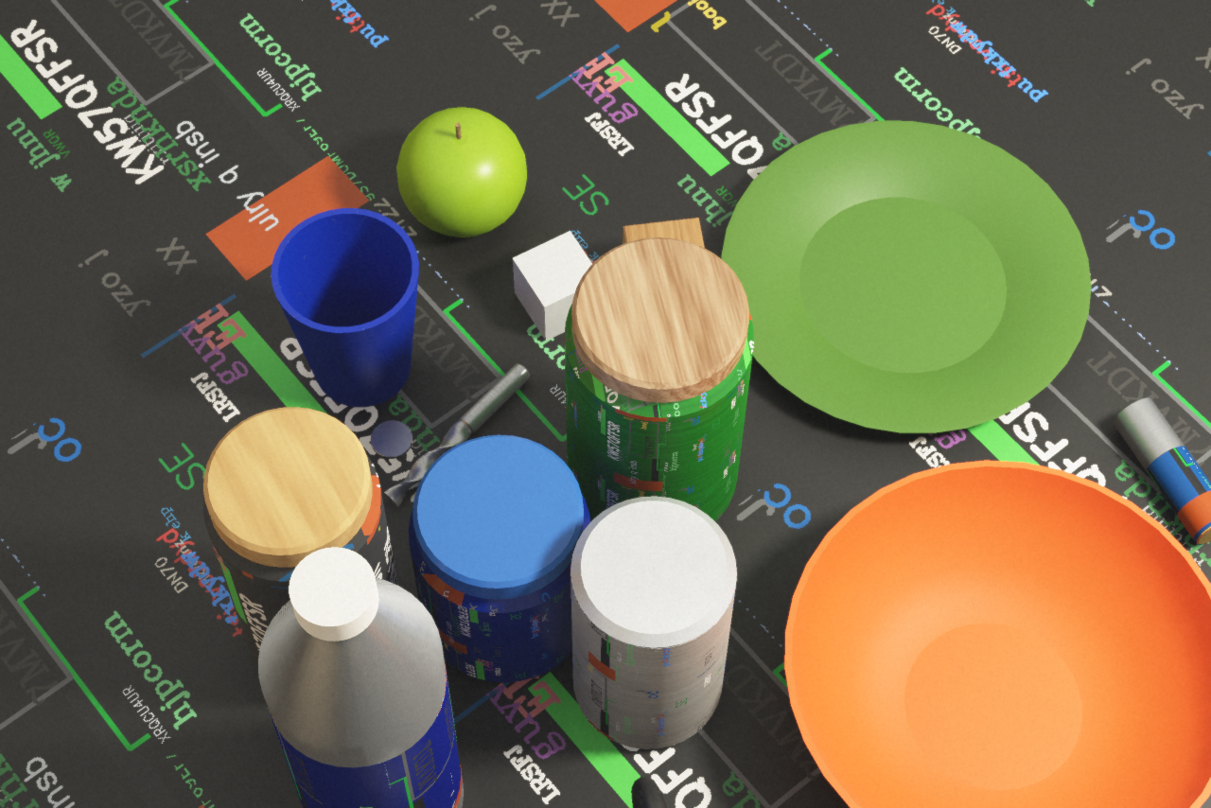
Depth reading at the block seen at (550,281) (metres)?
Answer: 1.056 metres
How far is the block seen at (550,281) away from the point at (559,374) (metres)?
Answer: 0.045 metres
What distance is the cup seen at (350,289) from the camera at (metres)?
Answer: 1.053 metres
